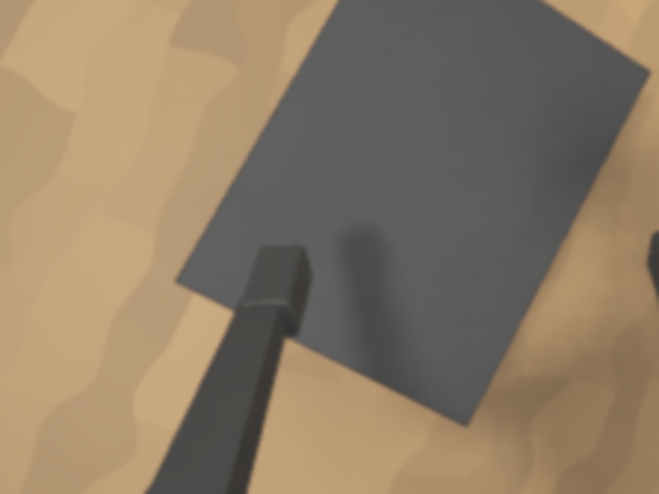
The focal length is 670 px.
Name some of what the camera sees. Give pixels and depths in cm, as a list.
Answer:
- box (424, 167): 17.7 cm

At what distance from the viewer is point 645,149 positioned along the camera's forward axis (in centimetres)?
23.5

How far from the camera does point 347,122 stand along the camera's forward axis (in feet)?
0.582

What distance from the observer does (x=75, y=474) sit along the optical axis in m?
0.239

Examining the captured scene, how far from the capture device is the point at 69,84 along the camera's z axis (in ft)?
0.775
